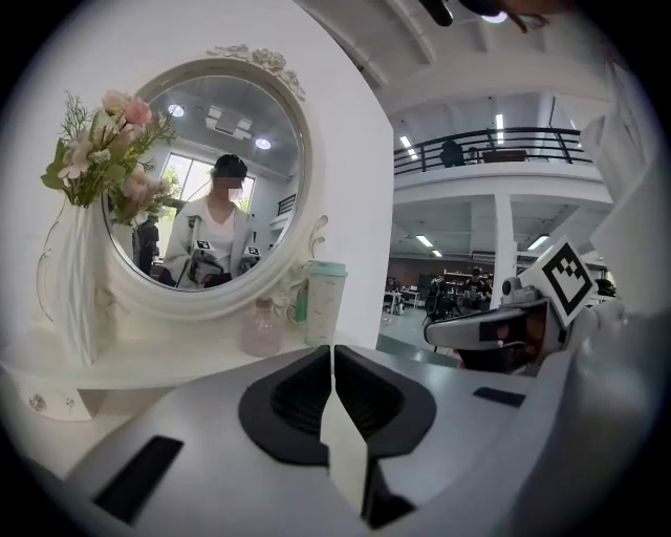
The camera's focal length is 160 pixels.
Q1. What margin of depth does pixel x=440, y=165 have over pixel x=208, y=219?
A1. Approximately 223.7 cm.

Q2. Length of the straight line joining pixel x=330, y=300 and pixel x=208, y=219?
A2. ~30.2 cm

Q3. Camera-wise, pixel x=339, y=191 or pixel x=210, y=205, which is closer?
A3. Closer: pixel x=210, y=205

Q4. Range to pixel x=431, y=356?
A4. Pixel x=431, y=356 sits about 203.3 cm away.

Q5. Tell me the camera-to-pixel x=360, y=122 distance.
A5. The depth is 55.5 cm.

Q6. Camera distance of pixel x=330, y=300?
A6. Close to 31.8 cm.

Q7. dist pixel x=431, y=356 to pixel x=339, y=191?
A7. Straight line: 267.2 cm.

